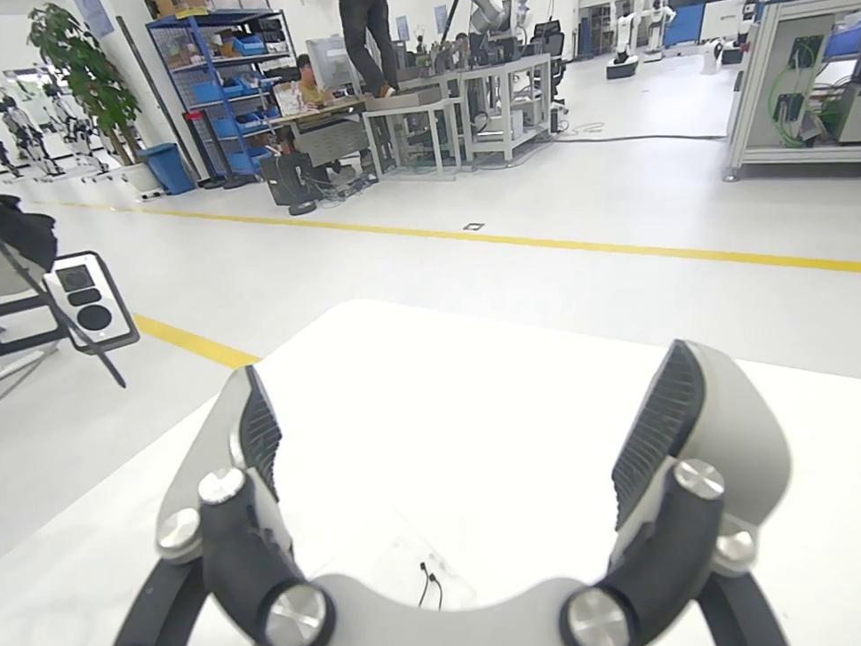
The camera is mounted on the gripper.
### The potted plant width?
0.53 metres

